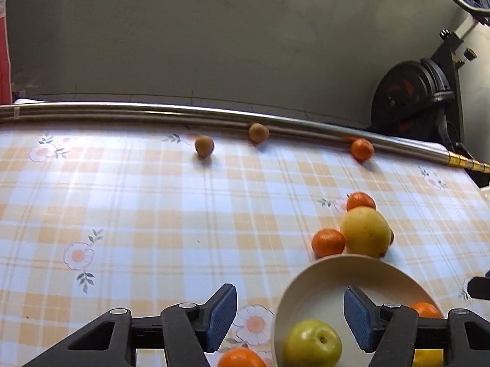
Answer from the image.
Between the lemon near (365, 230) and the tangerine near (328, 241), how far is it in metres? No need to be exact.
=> The distance is about 0.04 metres.
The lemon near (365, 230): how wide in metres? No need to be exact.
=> About 0.06 metres across.
